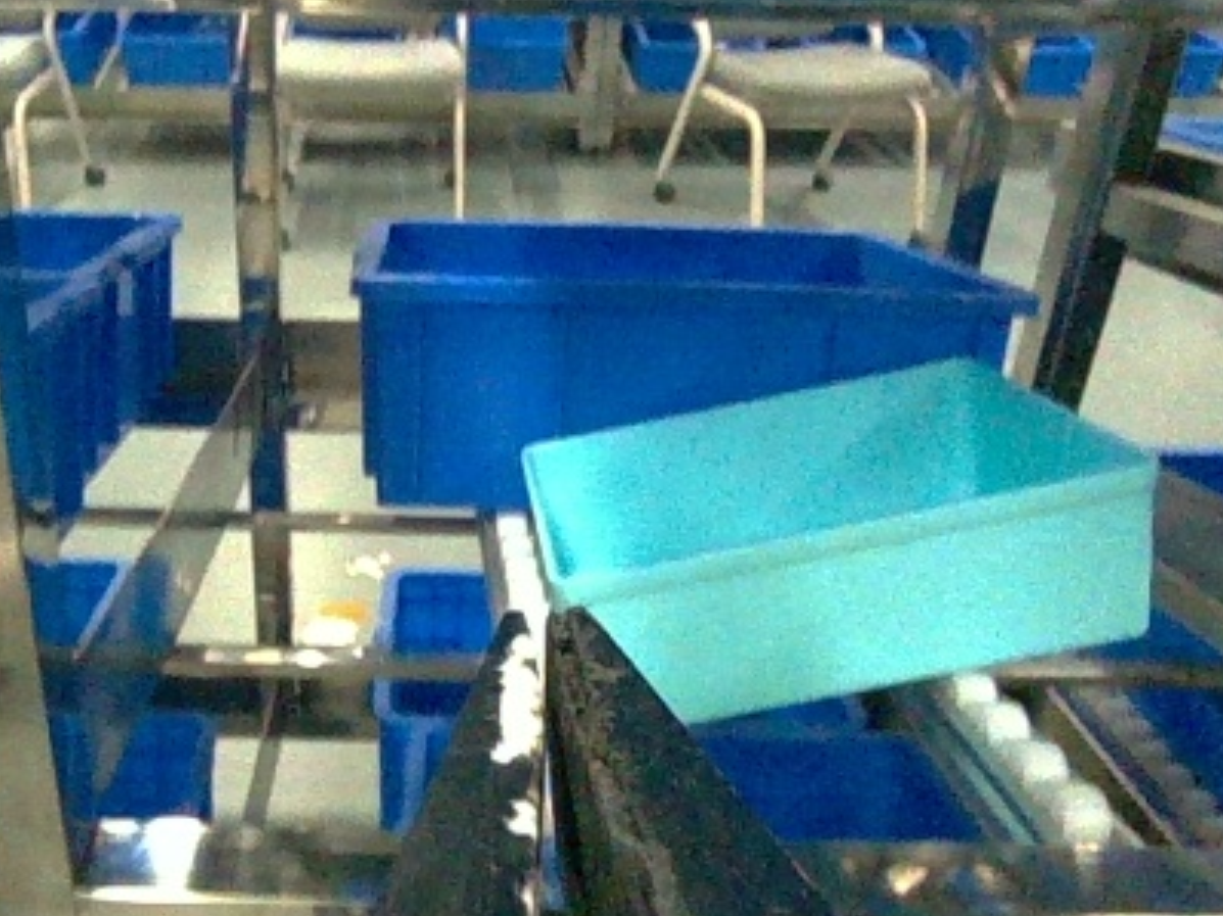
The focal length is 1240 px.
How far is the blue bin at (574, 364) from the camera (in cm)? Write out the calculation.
Actual size ≈ 39.0 cm
Opposite edges: (366, 364), (908, 364)
Apparent size = 908 - 366 = 542 px
Distance = focal length × actual size / apparent size = 1240 × 39.0 / 542 = 89.2 cm
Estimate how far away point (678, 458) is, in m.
0.868
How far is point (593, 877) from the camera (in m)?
0.085
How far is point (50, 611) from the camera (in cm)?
45.1
